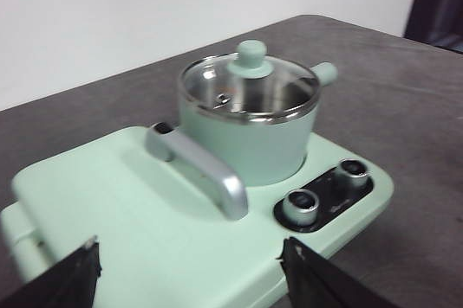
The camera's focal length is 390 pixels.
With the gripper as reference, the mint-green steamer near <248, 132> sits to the right.
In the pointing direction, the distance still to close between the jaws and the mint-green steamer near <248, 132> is 26.8 cm.
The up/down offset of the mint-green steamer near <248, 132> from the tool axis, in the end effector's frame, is 4.3 cm down.
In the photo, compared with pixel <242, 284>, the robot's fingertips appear higher.
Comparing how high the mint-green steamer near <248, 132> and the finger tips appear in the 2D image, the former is higher.
